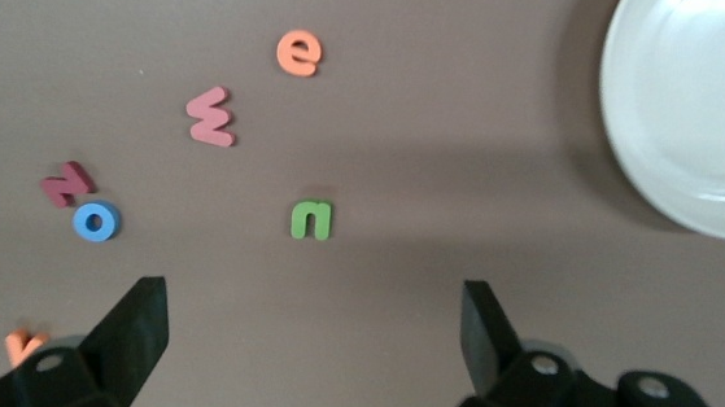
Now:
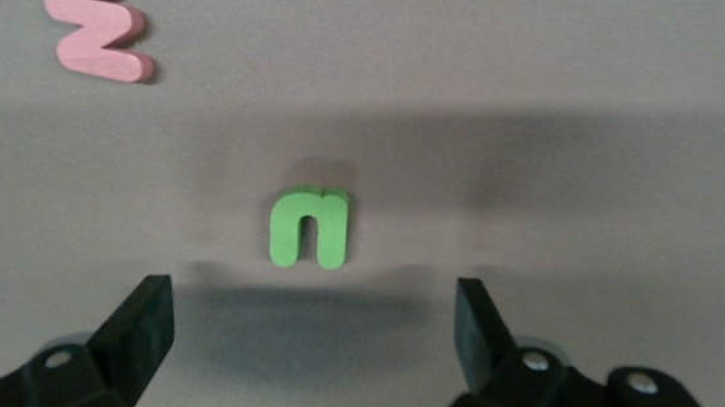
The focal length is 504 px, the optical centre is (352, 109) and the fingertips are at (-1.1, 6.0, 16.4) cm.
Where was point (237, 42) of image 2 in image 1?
[278, 126]
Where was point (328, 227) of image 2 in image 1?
[321, 219]
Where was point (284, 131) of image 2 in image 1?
[299, 170]
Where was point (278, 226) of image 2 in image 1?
[295, 218]
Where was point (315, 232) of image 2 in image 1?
[314, 222]
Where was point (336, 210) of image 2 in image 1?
[325, 210]
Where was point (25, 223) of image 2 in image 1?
[163, 215]
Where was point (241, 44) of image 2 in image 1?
[279, 128]
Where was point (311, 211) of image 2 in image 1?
[312, 211]
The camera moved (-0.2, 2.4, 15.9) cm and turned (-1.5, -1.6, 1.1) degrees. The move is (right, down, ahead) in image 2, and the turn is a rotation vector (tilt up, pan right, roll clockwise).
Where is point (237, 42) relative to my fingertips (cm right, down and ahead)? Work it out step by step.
Match in image 1: (278, 126)
Lens distortion: small
With the camera's turn undone = (278, 126) rotated by (1.5, 1.6, -1.1) degrees = (293, 114)
Shift in y = 114 - 42 = 72 px
Pixels from centre = 114 - 109 = 5 px
Depth = (focal length * move down - pixels from centre * move ahead) / shift = (504 * 2.4 - 5 * 15.9) / 72 = (1209.6 - 79.5) / 72 = 1130.1 / 72 = 15.7 cm
Right of the camera = (x - centre x) * depth / focal length = (237 - 352) * 15.7 / 504 = -3.6 cm
Down from the camera = (y - centre y) * depth / focal length = (42 - 109) * 15.7 / 504 = -2.1 cm
Offset = (right, down, depth) - fingertips = (-3.6, -2.1, 15.7) - (-1.1, 6.0, 16.4) = (-2.5, -8.1, -0.7) cm
Between the fingers? no
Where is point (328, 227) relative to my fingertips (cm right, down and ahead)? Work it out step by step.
Match in image 1: (321, 219)
Lens distortion: small
With the camera's turn undone = (321, 219) rotated by (1.5, 1.6, -1.1) degrees = (337, 206)
Shift in y = 206 - 227 = -21 px
Pixels from centre = 206 - 109 = 97 px
Depth = (focal length * move down - pixels from centre * move ahead) / shift = (504 * 2.4 - 97 * 15.9) / (-21) = (1209.6 - 1542.3) / (-21) = -332.7 / (-21) = 15.8 cm
Right of the camera = (x - centre x) * depth / focal length = (328 - 352) * 15.8 / 504 = -0.8 cm
Down from the camera = (y - centre y) * depth / focal length = (227 - 109) * 15.8 / 504 = 3.7 cm
Offset = (right, down, depth) - fingertips = (-0.8, 3.7, 15.8) - (-1.1, 6.0, 16.4) = (0.3, -2.3, -0.6) cm
Between the fingers? no
